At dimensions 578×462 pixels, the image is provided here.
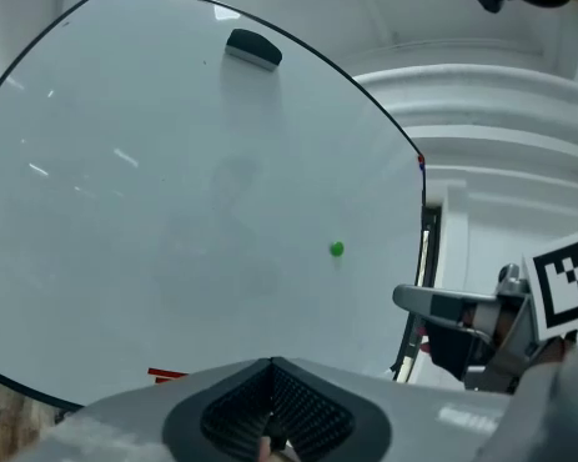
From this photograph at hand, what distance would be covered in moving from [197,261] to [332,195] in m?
0.289

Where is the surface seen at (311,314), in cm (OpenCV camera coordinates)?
(4.6, 15.8, 33.9)

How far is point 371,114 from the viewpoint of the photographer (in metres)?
0.528

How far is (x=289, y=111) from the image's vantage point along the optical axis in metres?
0.359

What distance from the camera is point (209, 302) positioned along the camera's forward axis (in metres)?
0.244

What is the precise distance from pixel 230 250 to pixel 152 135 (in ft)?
0.691

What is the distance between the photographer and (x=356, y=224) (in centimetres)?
42.6

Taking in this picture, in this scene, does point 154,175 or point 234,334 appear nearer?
point 154,175

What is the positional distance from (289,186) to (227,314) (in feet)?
0.783

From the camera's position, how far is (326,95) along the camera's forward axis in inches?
16.87

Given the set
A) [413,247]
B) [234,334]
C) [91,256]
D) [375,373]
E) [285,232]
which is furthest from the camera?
[413,247]

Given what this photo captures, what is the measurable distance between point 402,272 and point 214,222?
0.550 m

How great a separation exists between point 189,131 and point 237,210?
0.146 metres

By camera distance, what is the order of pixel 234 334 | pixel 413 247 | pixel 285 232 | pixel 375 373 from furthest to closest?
pixel 413 247, pixel 375 373, pixel 285 232, pixel 234 334

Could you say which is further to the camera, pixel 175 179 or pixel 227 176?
pixel 227 176

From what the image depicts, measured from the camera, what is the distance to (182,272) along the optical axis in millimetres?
230

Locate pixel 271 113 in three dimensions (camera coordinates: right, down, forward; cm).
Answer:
(-2.8, -22.6, 33.7)

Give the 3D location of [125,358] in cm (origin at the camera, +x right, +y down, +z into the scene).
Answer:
(-22.8, 17.5, 16.7)

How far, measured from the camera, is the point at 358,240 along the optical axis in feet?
1.399

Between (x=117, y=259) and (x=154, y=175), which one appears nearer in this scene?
(x=117, y=259)

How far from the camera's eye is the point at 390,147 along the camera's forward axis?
0.557 m

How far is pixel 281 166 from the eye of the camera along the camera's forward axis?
1.095 feet

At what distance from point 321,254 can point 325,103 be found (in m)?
0.357
